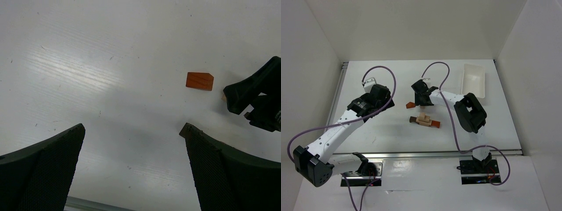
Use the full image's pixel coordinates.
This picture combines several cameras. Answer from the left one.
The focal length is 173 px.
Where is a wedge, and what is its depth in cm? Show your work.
Location: (199, 81)
Edges: (187, 78), (213, 82)
Apparent span = √((213 − 187)² + (82 − 78)²) = 26 px
True span ≈ 5.3 cm
Distance = focal length × true span ÷ apparent span = 173 × 5.3 ÷ 26 = 35.3 cm
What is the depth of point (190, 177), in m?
0.364
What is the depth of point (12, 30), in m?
0.283
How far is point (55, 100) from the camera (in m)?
0.304
